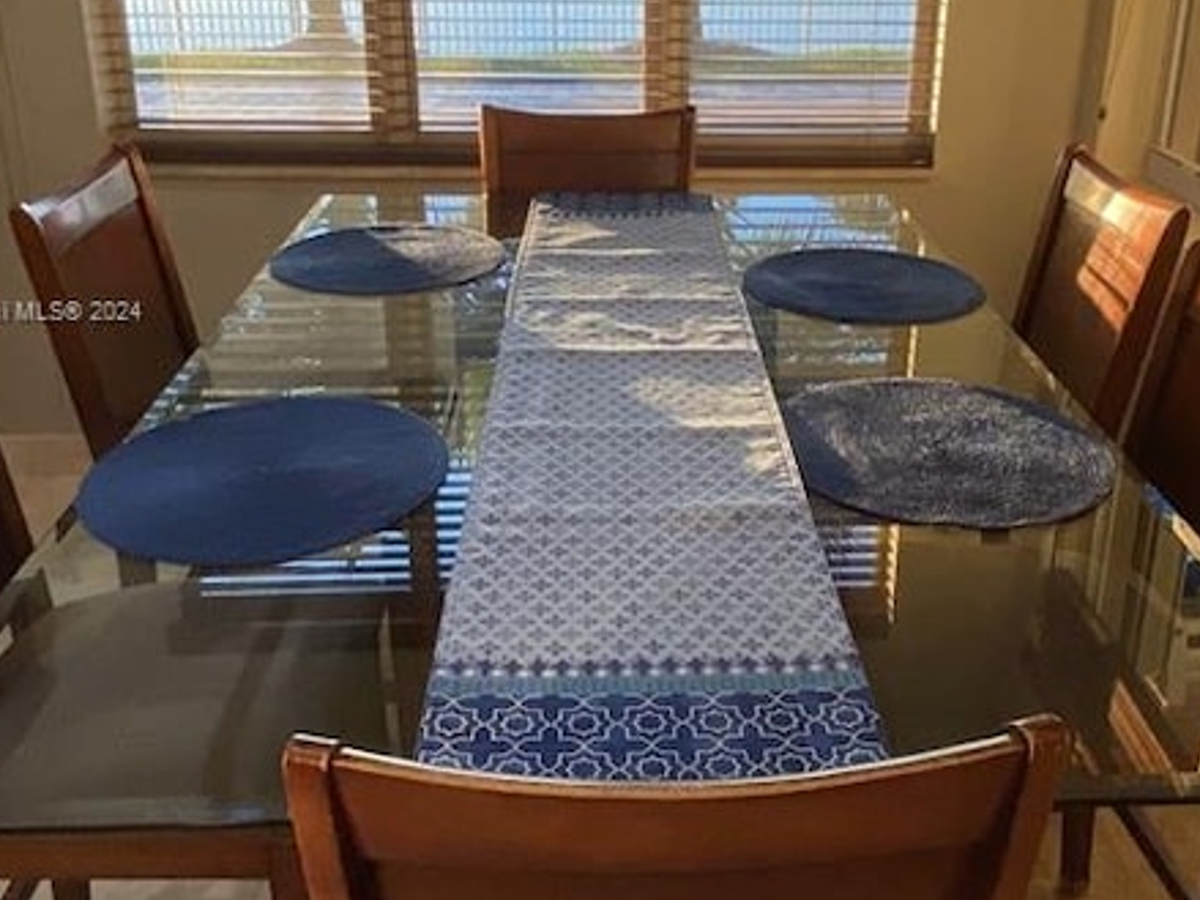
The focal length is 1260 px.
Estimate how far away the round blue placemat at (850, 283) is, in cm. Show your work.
Opposite edges: (743, 284), (984, 292)
Actual size: about 36.1 cm
Size in the image = sqrt((984 - 743)^2 + (292 - 284)^2) = 241 px
Depth = focal length * actual size / size in the image = 1260 * 36.1 / 241 = 188.7 cm
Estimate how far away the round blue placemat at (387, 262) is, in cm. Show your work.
Opposite edges: (270, 261), (504, 261)
Actual size: about 36.9 cm
Size in the image = 504 - 270 = 234 px
Depth = focal length * actual size / size in the image = 1260 * 36.9 / 234 = 198.7 cm
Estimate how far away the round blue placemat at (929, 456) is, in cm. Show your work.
Opposite edges: (788, 438), (1114, 475)
Actual size: about 36.0 cm
Size in the image = sqrt((1114 - 788)^2 + (475 - 438)^2) = 328 px
Depth = focal length * actual size / size in the image = 1260 * 36.0 / 328 = 138.3 cm
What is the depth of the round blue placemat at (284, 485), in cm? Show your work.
Opposite edges: (78, 520), (445, 447)
Actual size: about 38.7 cm
Size in the image = sqrt((445 - 78)^2 + (520 - 447)^2) = 374 px
Depth = focal length * actual size / size in the image = 1260 * 38.7 / 374 = 130.4 cm
